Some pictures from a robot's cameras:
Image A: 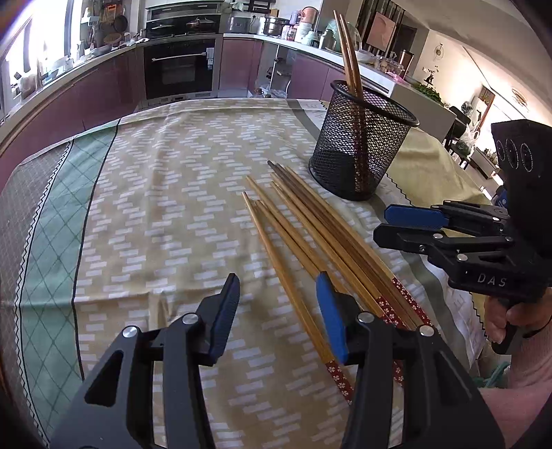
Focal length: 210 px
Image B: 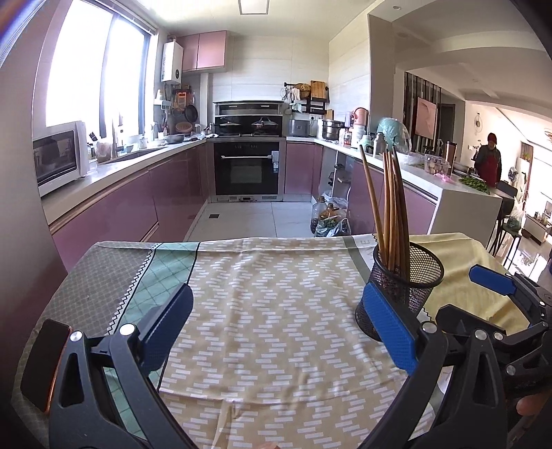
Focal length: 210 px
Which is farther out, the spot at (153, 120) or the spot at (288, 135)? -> the spot at (288, 135)
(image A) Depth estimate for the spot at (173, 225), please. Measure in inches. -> 6.0 inches
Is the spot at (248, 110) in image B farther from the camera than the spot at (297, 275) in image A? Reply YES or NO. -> YES
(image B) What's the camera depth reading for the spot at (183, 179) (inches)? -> 63.8 inches
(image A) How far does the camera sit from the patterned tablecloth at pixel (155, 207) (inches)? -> 6.2 inches
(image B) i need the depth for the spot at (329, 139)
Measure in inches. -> 82.2 inches
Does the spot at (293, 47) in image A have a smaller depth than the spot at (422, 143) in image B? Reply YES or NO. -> YES
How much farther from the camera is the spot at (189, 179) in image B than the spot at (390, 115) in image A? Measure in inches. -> 65.1 inches
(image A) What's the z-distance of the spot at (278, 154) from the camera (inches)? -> 9.1 inches
